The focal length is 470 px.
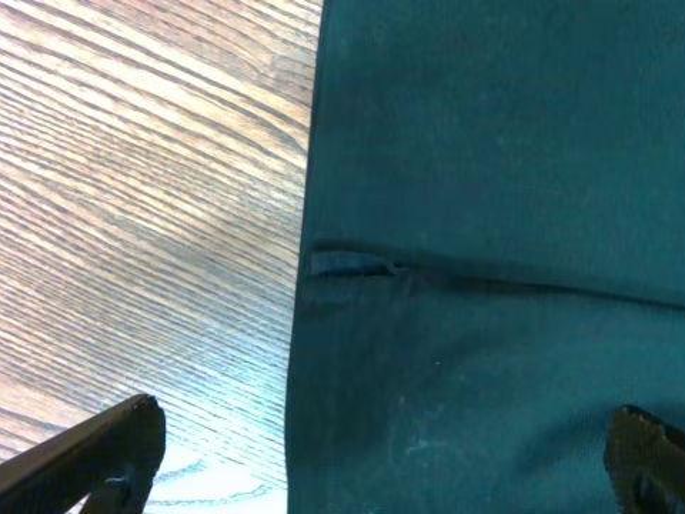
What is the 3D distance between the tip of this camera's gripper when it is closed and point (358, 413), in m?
0.12

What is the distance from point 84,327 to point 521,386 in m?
0.19

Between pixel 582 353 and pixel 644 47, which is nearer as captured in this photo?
pixel 644 47

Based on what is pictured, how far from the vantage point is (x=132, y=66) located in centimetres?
19.0

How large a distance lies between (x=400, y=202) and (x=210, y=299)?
90 millimetres

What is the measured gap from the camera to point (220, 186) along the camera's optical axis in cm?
19.4

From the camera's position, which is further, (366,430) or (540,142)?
(366,430)

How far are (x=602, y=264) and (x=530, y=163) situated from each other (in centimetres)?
5.3

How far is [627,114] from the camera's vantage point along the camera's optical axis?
0.17 metres

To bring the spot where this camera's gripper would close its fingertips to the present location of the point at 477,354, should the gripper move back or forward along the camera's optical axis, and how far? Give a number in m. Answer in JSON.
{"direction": "forward", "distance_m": 0.101}

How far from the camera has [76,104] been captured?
7.67 inches

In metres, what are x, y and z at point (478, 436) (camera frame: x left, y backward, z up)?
(-0.061, -0.201, -0.080)

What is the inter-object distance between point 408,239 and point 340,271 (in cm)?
3.2

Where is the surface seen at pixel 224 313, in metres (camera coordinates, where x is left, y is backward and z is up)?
(0.050, -0.204, -0.024)

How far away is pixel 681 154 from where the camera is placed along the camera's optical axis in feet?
0.57

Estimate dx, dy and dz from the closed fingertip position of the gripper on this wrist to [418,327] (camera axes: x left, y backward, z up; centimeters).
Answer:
(-2.4, -10.1, 0.4)

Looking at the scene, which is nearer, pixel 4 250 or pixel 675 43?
pixel 675 43

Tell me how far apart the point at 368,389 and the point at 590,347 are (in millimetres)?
98

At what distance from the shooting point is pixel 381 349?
20.0 centimetres

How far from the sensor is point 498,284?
189mm

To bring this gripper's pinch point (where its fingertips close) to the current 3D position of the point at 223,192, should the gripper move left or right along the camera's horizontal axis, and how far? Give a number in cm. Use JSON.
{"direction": "left", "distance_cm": 5.7}

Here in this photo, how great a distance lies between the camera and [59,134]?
0.20m

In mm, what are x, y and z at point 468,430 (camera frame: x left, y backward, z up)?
(-56, -202, -78)

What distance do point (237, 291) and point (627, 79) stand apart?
17.9 centimetres

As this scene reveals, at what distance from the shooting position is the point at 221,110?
18.9 centimetres
